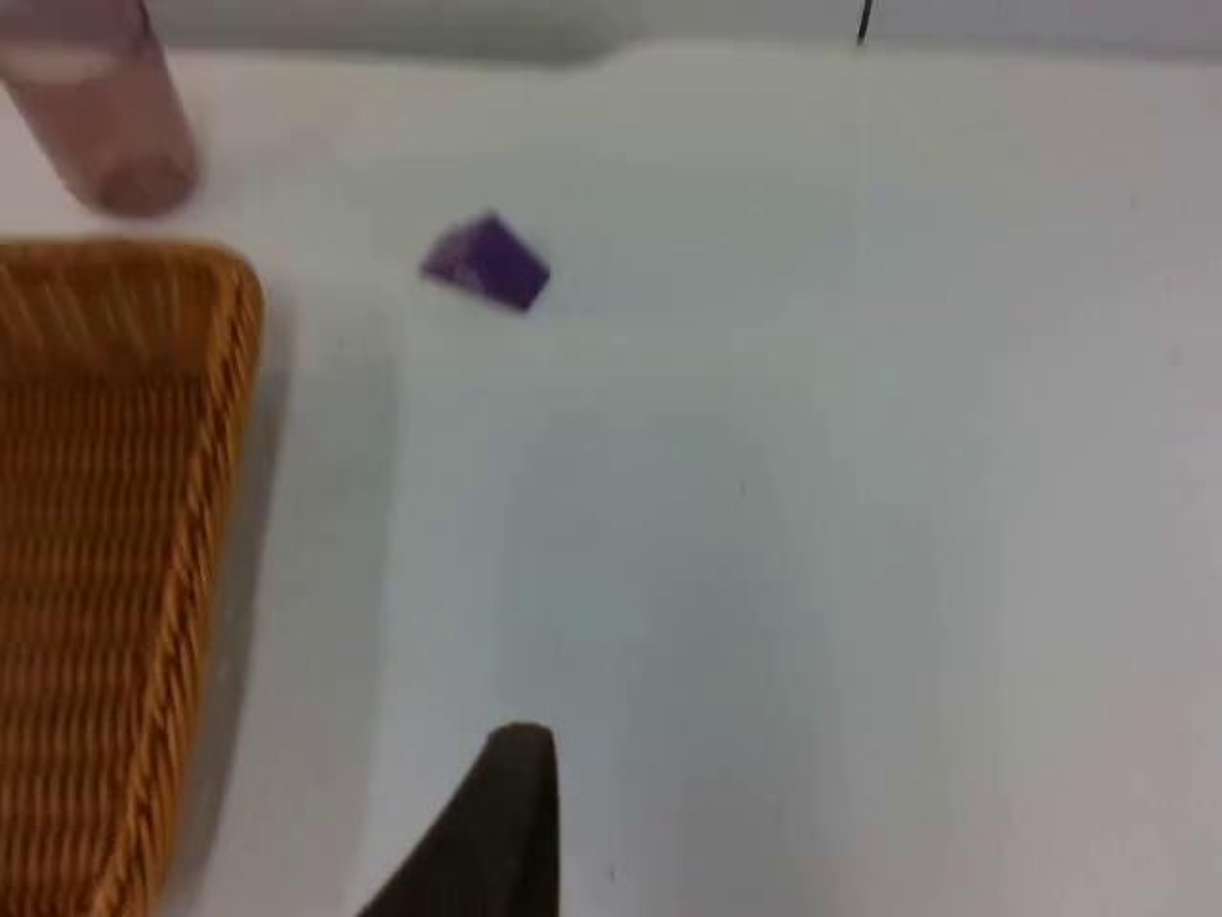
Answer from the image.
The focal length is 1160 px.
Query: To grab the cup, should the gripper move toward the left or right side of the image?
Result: left
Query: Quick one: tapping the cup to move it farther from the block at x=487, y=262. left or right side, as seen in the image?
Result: right
